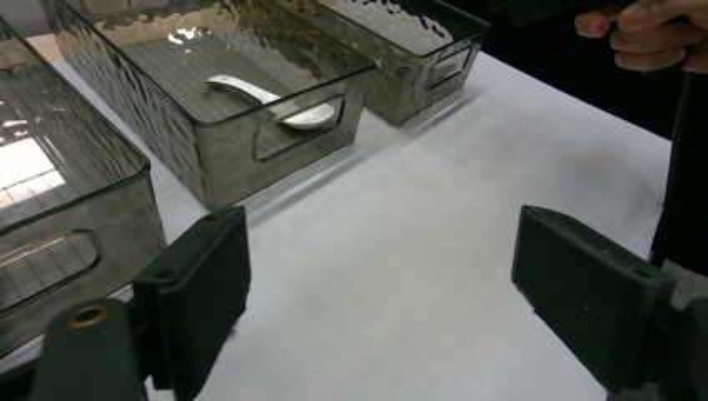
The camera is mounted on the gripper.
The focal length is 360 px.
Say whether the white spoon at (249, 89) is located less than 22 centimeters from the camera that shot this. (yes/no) No.
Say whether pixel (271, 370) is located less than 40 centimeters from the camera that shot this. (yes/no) Yes.
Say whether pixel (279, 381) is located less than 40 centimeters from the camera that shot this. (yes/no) Yes.
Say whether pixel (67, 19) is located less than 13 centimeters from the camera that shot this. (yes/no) No.
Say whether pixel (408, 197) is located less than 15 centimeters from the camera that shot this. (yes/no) No.
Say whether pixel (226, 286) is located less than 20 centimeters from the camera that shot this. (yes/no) Yes.
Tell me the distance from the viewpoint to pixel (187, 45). 39.1 centimeters.
